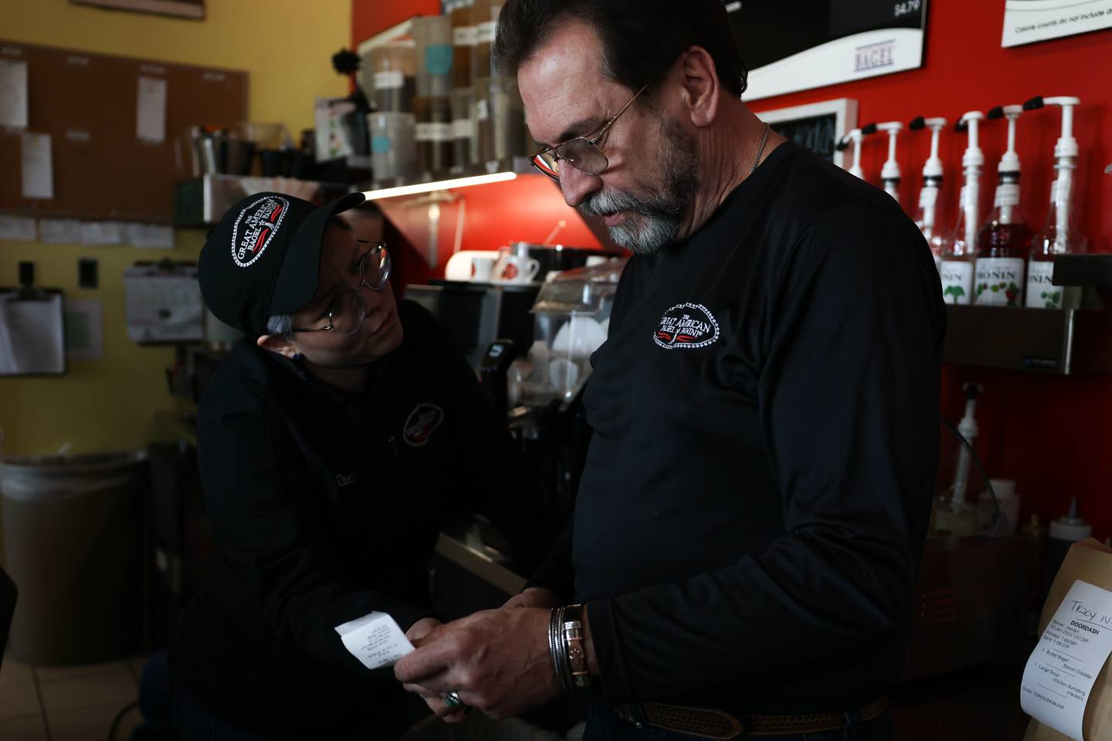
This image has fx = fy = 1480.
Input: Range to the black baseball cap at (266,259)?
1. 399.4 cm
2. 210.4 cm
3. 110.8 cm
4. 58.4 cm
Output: 2.
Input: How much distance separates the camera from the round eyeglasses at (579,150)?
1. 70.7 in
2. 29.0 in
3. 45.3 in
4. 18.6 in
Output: 1.
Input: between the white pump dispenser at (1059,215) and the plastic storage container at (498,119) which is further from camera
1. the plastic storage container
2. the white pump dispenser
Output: 1.
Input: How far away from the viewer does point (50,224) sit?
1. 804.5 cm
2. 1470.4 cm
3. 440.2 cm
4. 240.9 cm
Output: 3.
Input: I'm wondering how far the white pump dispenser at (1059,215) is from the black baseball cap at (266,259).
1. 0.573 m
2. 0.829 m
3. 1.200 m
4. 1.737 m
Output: 3.
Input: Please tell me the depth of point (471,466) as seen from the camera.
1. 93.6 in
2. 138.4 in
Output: 1.
